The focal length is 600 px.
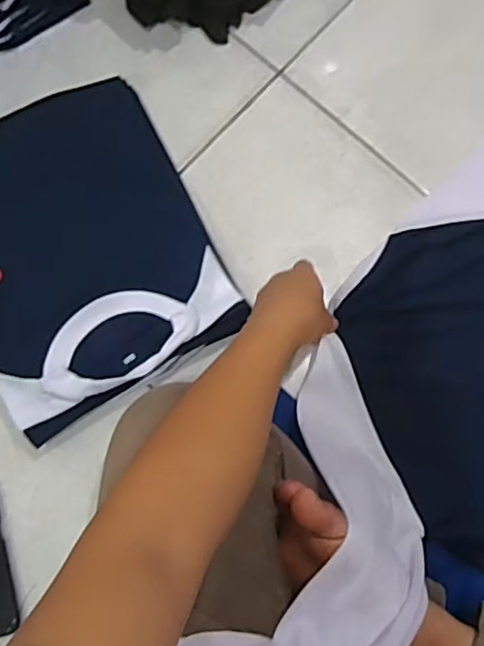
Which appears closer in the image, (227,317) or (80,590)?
(80,590)

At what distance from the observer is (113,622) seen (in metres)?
0.335

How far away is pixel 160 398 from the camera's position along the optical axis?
0.524 m

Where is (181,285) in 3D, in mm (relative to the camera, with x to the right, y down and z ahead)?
(-68, -39, 673)

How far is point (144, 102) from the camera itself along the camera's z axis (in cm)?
77.5

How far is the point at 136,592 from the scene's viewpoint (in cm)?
35.6

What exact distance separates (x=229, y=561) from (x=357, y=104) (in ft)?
1.966

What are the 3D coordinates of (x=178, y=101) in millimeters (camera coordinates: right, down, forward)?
(-80, -269, 780)

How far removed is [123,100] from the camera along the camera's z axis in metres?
0.756

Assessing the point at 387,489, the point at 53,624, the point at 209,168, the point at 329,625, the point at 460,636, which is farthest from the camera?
the point at 209,168

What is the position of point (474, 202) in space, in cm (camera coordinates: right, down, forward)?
(28.8, -14.5, 77.3)

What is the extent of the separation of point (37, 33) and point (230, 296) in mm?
440

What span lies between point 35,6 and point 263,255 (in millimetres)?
417

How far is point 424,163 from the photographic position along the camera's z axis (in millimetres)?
787

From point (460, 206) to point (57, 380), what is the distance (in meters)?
0.528

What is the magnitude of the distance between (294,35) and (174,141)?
8.48 inches

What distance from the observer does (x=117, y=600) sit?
13.63 inches

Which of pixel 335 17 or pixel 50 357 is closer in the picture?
pixel 50 357

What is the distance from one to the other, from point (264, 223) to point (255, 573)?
16.72 inches

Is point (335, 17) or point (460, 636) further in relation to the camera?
point (335, 17)

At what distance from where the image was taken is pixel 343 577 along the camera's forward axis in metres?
0.465

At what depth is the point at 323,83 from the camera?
810 mm

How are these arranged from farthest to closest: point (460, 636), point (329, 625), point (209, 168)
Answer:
1. point (209, 168)
2. point (460, 636)
3. point (329, 625)
